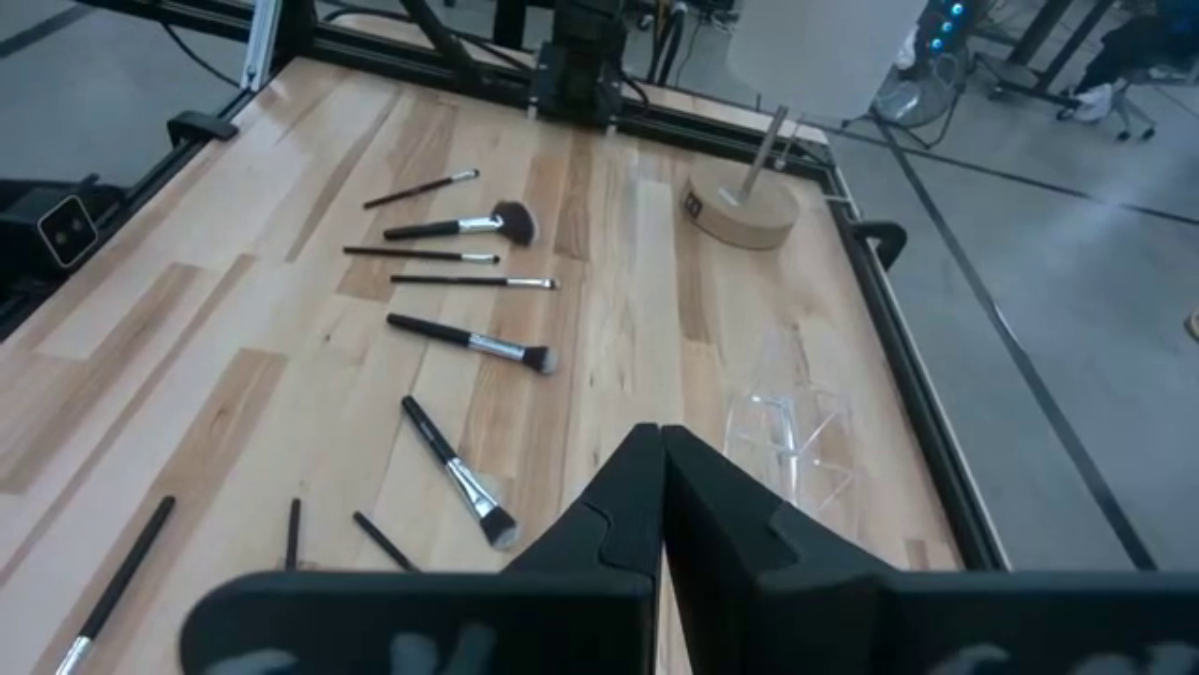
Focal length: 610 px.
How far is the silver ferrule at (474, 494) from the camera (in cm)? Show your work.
Real size: about 4.6 cm
Edge pixels: (447, 463), (490, 512)
Size in pixels = sqrt((490 - 447)^2 + (512 - 463)^2) = 65 px
Distance from the camera = focal length * real size / size in pixels = 610 * 4.6 / 65 = 43.2 cm
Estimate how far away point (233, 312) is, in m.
0.475
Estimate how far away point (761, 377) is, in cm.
56.4
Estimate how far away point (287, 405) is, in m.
0.431
